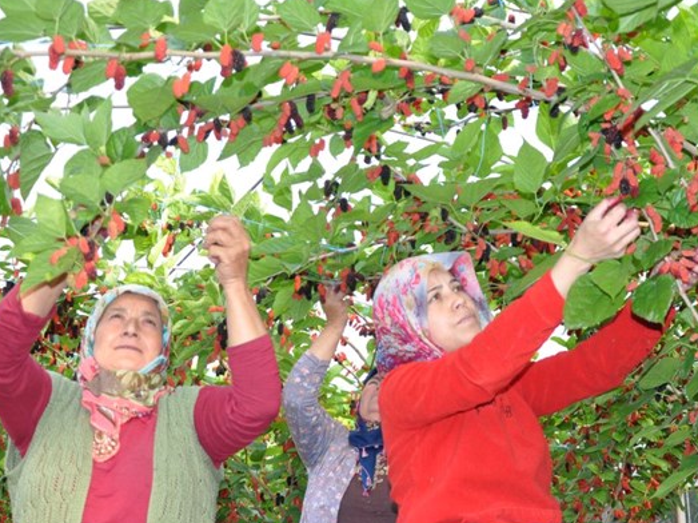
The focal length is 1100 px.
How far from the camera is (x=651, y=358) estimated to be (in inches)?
108

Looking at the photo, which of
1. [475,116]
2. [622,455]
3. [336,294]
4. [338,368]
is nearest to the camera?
[475,116]

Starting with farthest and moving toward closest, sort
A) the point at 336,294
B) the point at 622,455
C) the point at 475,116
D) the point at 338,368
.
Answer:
the point at 338,368
the point at 622,455
the point at 336,294
the point at 475,116

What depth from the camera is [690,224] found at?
5.36 ft

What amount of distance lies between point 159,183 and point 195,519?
181 cm

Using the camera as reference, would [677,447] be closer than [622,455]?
Yes

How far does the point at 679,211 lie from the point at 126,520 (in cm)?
132

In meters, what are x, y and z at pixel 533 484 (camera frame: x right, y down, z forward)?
(0.36, 0.44, 2.11)

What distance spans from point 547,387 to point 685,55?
0.99 m

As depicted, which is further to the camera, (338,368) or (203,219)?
(338,368)

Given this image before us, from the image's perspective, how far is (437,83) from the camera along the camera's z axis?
1927mm

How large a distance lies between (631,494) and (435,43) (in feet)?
11.9

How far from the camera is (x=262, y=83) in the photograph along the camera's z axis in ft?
5.80

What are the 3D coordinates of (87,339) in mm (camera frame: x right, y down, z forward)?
(-587, 178, 2553)

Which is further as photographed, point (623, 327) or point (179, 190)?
point (179, 190)

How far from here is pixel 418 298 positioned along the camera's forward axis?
7.74 ft

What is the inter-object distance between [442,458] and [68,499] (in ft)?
2.54

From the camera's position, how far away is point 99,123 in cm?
168

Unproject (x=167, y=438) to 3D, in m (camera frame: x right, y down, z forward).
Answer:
(-0.39, 0.38, 2.42)

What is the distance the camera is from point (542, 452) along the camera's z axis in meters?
2.21

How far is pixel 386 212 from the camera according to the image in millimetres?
2436

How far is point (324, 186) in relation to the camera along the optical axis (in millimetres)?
2447

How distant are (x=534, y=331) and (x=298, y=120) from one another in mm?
550
